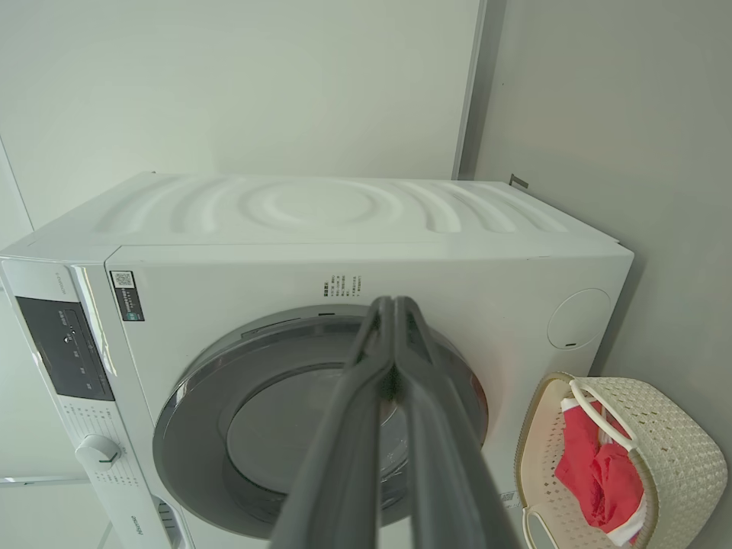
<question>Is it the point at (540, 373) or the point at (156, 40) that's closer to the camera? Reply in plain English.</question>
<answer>Should be the point at (540, 373).</answer>
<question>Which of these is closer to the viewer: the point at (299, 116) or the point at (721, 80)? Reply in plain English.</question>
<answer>The point at (721, 80) is closer to the camera.</answer>
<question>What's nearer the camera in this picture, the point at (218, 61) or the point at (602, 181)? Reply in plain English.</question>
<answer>The point at (602, 181), I think.</answer>
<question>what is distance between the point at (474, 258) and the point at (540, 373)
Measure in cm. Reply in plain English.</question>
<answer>My estimate is 22.3cm.</answer>
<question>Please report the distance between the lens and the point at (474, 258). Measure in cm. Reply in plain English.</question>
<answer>I'd estimate 46.5cm.</answer>
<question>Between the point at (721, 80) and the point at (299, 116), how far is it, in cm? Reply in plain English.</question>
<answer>Around 79.3cm, point to point.</answer>
